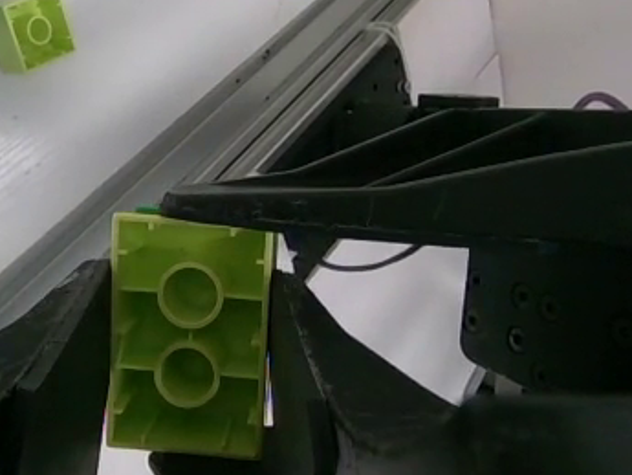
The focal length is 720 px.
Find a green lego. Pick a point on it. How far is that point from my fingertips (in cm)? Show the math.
Where the fingertips would meet: pixel (190, 283), depth ≈ 14.9 cm
Green lego: pixel (189, 342), depth ≈ 13.6 cm
Ahead = object depth - fingertip depth = 13.6 - 14.9 = -1.3 cm
Right of the fingertips ≈ 0.0 cm
Down from the fingertips ≈ 1.0 cm
Distance = √(ahead² + right² + down²) = √((-1.3)² + 0.0² + 1.0²) = 1.6 cm
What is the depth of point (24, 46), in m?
0.33
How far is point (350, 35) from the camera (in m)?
0.60
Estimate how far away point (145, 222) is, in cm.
14.0
